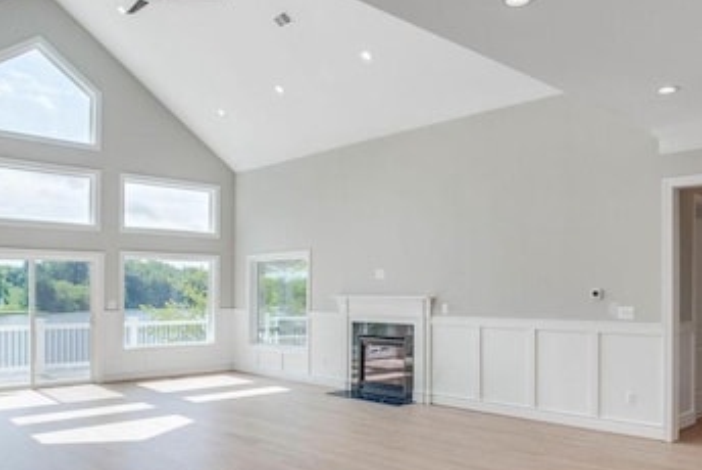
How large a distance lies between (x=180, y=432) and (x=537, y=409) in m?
3.53

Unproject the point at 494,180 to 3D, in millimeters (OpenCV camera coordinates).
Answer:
(1578, -571, 6753)

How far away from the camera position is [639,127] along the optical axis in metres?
5.60

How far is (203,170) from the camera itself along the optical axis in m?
10.3

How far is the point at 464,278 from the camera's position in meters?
6.98

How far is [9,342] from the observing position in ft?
27.7

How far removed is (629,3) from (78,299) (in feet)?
26.9

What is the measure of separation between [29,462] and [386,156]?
5.15 metres

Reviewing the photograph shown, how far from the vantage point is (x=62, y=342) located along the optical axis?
8.84 m

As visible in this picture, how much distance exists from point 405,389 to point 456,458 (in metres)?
2.75

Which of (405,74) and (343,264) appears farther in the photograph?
(343,264)

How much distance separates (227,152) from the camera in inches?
405

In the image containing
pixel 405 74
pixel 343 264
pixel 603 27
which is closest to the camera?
pixel 603 27

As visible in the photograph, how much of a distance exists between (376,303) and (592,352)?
2.93 m

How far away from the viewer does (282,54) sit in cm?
753

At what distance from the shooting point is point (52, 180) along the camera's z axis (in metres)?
8.94

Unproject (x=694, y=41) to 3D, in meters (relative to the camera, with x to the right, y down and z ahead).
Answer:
(1.99, -1.10, 3.58)

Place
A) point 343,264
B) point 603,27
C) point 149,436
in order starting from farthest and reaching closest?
point 343,264 → point 149,436 → point 603,27

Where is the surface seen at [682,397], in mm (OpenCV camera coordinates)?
(3249, 1592, 5806)

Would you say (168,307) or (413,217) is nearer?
(413,217)

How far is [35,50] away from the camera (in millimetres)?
8972

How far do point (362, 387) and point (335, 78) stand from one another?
389 centimetres

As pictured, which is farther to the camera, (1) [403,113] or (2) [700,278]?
(1) [403,113]
